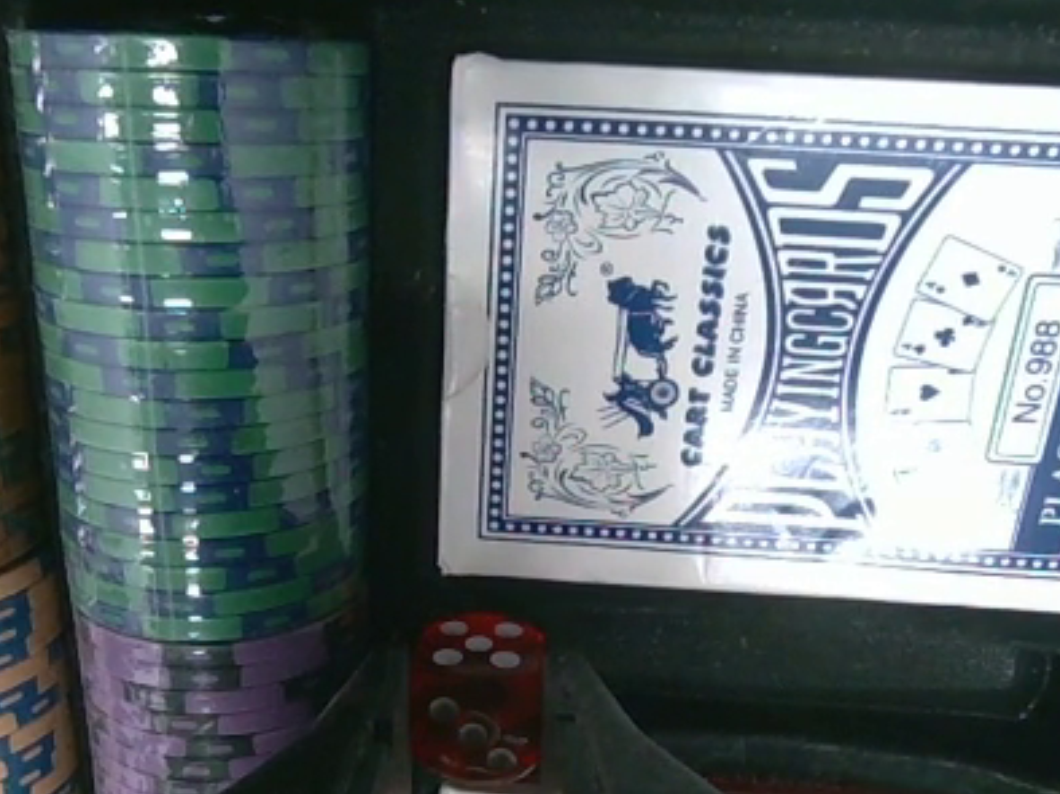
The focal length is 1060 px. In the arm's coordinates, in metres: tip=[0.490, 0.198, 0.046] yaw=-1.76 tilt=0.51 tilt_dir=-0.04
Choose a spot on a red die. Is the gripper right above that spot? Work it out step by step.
Red die: at (477, 668)
Spot straight below the gripper: (477, 670)
Offset right in the picture: about 0.000 m
Offset up in the picture: about 0.004 m
Picture right, in the arm's axes = (cos(yaw), sin(yaw)) = (cos(-1.76), sin(-1.76)) = (-0.188, -0.982)
Picture up, in the arm's axes = (-sin(yaw), cos(yaw)) = (0.982, -0.188)
Move = offset right * picture right + offset up * picture up = 0.000 * (-0.188, -0.982) + 0.004 * (0.982, -0.188) = (0.004, -0.001) m
Goal = tip + move = (0.490, 0.198) + (0.004, -0.001) = (0.494, 0.197) m
Length of the move = sqrt(0.004^2 + (-0.001)^2) = 0.004 m
Lined up (within 0.02 m)? 0.004 < 0.02, so yes
